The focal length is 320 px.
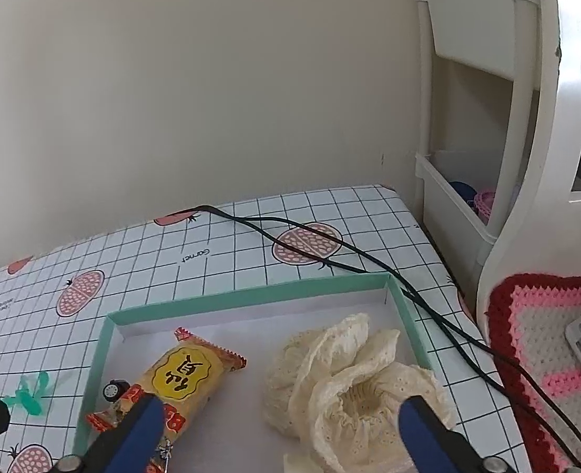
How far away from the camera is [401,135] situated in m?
0.49

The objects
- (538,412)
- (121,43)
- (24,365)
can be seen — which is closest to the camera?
(538,412)

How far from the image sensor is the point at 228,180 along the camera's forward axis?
0.50 metres

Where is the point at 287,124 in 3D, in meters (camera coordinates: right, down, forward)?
(-0.003, -0.165, 0.457)

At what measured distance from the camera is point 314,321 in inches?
9.71

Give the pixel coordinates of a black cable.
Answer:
[378,262]

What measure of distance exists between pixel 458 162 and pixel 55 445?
2.079 feet

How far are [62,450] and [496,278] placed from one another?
0.39 metres

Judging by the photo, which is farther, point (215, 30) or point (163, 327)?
point (215, 30)

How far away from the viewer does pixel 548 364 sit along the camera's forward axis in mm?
188

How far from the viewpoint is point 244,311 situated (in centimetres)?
25.9

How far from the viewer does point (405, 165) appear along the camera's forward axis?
518 millimetres

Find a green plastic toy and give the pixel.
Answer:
[30, 397]

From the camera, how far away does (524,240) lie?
0.731ft

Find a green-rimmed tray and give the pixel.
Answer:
[104, 350]

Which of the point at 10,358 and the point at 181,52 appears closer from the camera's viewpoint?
the point at 10,358

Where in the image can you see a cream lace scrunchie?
[346,387]

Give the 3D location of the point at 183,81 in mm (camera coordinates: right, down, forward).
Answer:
(-141, -219, 393)

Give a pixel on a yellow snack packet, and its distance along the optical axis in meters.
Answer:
[181,377], 0.172 meters

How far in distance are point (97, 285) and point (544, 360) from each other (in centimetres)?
45.6

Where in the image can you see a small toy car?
(114, 390)

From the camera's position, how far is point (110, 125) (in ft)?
1.35

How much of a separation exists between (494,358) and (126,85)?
51.9 centimetres
